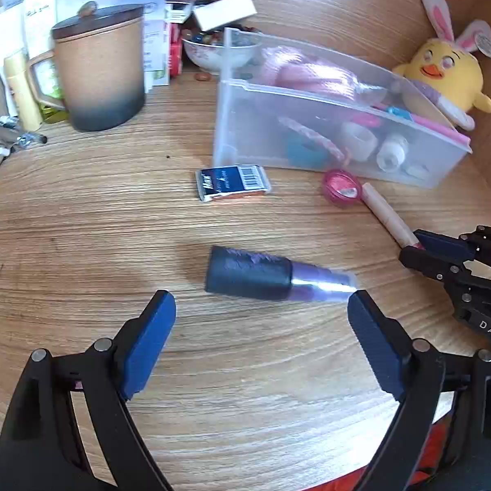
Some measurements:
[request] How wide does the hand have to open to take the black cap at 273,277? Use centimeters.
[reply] From the image, the width of the black cap at 273,277 is estimated at 2.4 cm.
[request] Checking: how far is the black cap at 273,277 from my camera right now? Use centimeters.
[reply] The black cap at 273,277 lies at roughly 12.6 cm from the camera.
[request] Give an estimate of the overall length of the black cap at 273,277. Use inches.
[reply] The longest measurement of the black cap at 273,277 is around 1.7 in.
